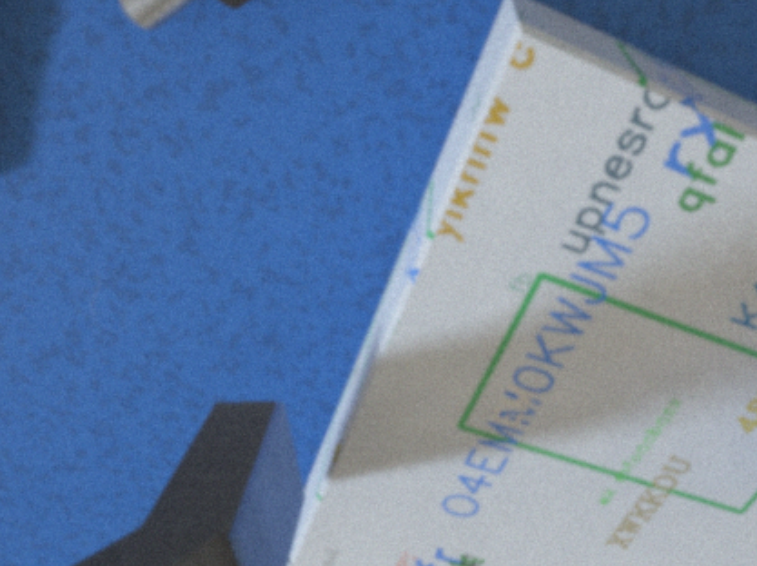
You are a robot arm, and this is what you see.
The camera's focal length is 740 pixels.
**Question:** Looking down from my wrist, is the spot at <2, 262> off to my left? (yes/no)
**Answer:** Yes

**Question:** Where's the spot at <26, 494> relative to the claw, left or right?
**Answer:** Left

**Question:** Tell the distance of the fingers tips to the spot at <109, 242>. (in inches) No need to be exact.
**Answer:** 3 inches

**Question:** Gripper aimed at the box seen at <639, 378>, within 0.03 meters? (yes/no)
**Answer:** Yes

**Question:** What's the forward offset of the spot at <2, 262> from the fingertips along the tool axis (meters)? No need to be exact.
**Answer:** 0.02 meters

